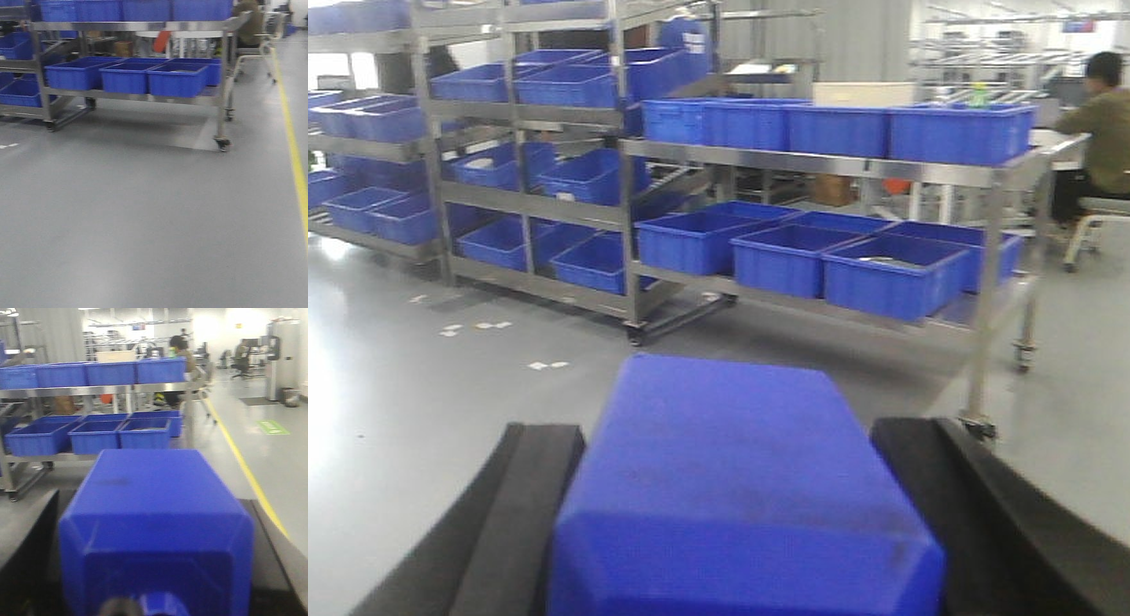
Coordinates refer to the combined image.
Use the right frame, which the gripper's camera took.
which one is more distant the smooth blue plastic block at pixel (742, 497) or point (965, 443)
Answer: Point (965, 443).
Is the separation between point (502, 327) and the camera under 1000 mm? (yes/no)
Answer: no
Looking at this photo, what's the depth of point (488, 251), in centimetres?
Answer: That's 329.9 cm.
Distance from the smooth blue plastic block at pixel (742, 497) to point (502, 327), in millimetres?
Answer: approx 3068 mm
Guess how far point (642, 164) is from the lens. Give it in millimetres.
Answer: It's about 2744 mm away.
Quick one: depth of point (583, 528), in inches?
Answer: The camera is 3.0 in from point (583, 528).
